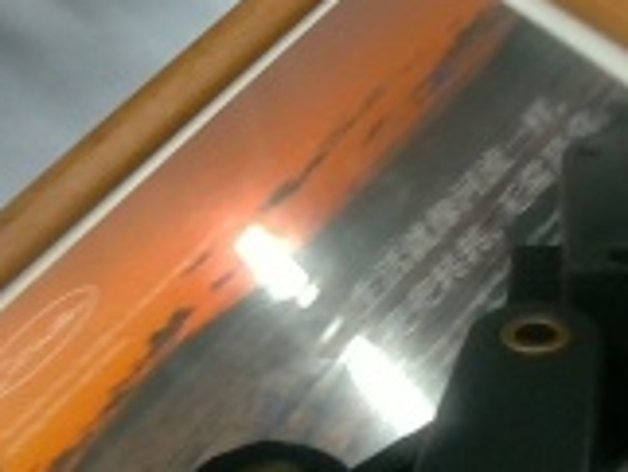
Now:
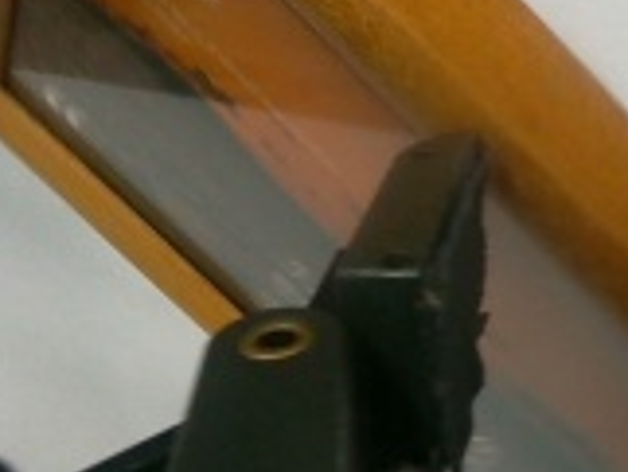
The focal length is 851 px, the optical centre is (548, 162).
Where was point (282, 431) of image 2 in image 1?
on the gripper
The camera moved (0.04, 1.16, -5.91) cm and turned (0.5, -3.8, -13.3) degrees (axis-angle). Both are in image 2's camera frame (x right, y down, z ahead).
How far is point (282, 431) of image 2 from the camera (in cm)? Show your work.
Match in image 1: it moves with the camera, so can't triangulate
Estimated depth ≈ 5.9 cm
